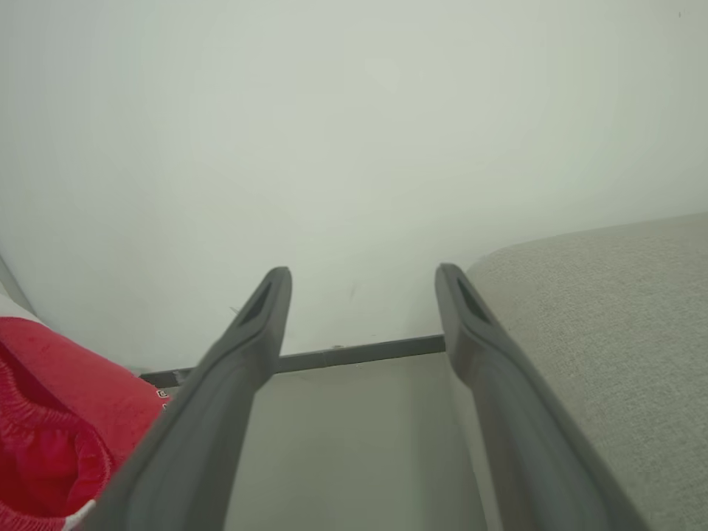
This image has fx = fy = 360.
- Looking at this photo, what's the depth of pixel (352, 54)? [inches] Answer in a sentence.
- The camera is 22.9 in from pixel (352, 54).
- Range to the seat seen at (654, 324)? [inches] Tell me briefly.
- Somewhere near 11.5 in.
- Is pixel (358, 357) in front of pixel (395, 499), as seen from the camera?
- no
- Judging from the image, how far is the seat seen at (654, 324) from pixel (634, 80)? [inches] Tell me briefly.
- About 19.8 in apart.
